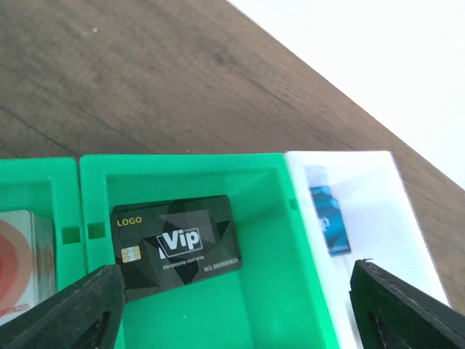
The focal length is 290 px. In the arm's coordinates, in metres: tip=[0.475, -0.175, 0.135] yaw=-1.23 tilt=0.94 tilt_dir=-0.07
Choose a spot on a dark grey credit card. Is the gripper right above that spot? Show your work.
Dark grey credit card: pixel (171, 243)
Where the gripper would land: (159, 288)
Offset right in the image ≈ 0.006 m
Offset up in the image ≈ 0.029 m
Image right, in the arm's axes = (cos(yaw), sin(yaw)) = (cos(-1.23), sin(-1.23)) = (0.334, -0.942)
Image up, in the arm's axes = (-sin(yaw), cos(yaw)) = (0.942, 0.334)
Move = offset right × image right + offset up × image up = 0.006 × (0.334, -0.942) + 0.029 × (0.942, 0.334) = (0.029, 0.004) m
New position = tip + move = (0.475, -0.175) + (0.029, 0.004) = (0.504, -0.171) m
Length of the move = √(0.029² + 0.004²) = 0.029 m
Lined up (within 0.02 m)? 0.029 ≥ 0.02, so no
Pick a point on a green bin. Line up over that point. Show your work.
Green bin: pixel (267, 305)
Where the gripper would land: (159, 288)
Offset right in the image ≈ 0.075 m
Offset up in the image ≈ -0.011 m
Image right, in the arm's axes = (cos(yaw), sin(yaw)) = (cos(-1.23), sin(-1.23)) = (0.334, -0.942)
Image up, in the arm's axes = (-sin(yaw), cos(yaw)) = (0.942, 0.334)
Move = offset right × image right + offset up × image up = 0.075 × (0.334, -0.942) + (-0.011) × (0.942, 0.334) = (0.015, -0.074) m
New position = tip + move = (0.475, -0.175) + (0.015, -0.074) = (0.490, -0.249) m
Length of the move = √(0.015² + (-0.074)²) = 0.076 m
Lined up before the move (within 0.02 m)? 0.076 ≥ 0.02, so no
